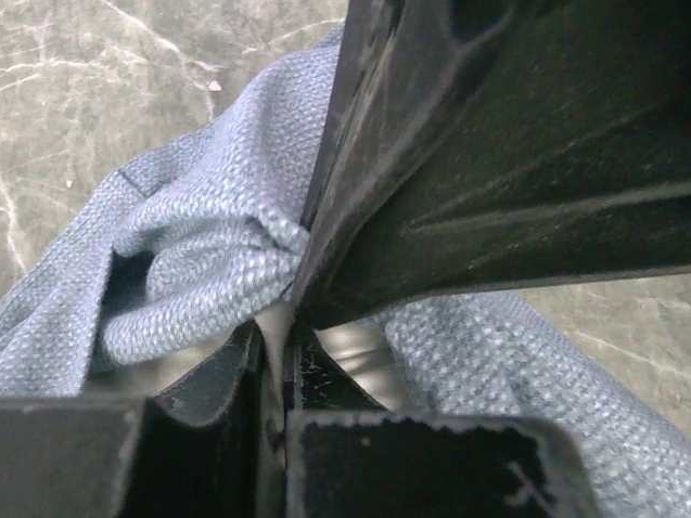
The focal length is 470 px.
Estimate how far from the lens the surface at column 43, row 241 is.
0.332 metres.
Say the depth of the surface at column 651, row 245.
0.078 metres.
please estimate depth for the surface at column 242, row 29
0.340 metres.
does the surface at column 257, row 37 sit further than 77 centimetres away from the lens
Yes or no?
No.
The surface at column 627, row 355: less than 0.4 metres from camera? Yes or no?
Yes.
